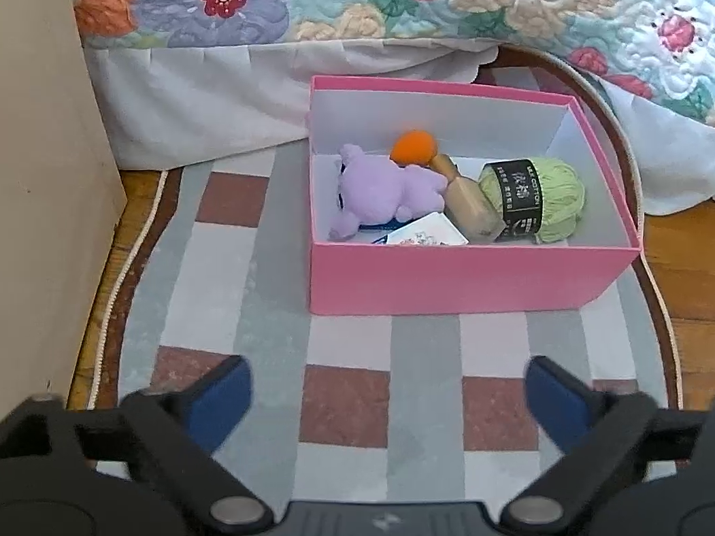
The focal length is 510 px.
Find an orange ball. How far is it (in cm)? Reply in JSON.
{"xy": [418, 145], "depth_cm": 51.2}
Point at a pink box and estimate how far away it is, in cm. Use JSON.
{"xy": [478, 124], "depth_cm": 52.8}
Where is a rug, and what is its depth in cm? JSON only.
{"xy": [364, 407], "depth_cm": 39.4}
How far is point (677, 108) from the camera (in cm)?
46.9
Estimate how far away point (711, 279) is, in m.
0.545
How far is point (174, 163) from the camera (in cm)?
49.8
